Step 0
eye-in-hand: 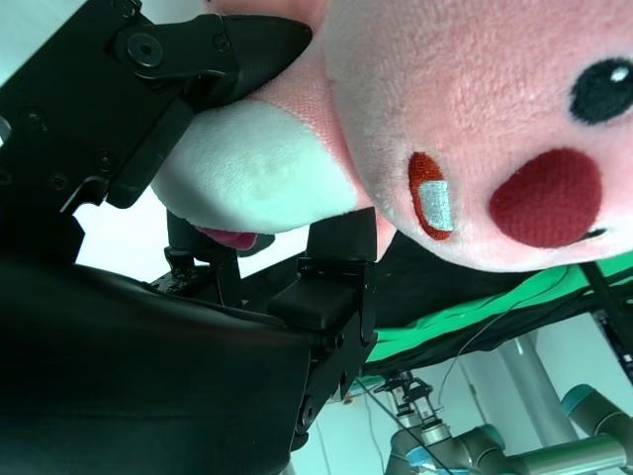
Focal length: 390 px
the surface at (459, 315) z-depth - 83 centimeters
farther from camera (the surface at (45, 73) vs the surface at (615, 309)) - the surface at (615, 309)
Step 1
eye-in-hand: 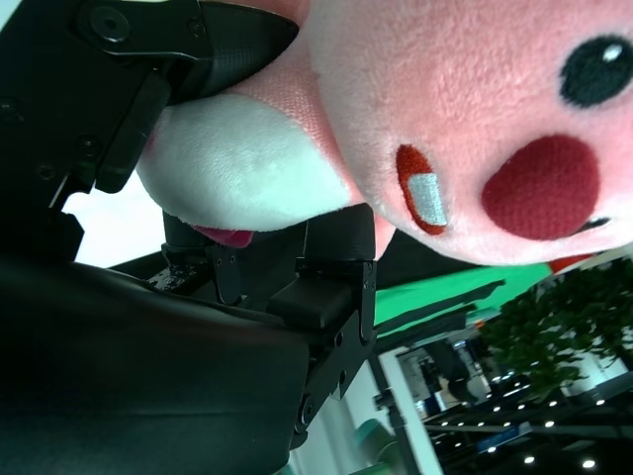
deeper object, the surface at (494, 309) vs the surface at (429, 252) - the surface at (494, 309)
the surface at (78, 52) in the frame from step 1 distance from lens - 6 centimeters
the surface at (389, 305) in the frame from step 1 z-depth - 83 centimeters
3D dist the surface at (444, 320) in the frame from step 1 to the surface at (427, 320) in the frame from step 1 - 11 centimeters
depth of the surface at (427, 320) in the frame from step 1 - 114 centimeters
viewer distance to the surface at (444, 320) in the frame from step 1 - 121 centimeters
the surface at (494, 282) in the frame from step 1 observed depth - 93 centimeters
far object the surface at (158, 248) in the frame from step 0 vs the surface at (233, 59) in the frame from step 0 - the surface at (158, 248) in the frame from step 0
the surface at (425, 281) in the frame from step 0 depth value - 85 centimeters
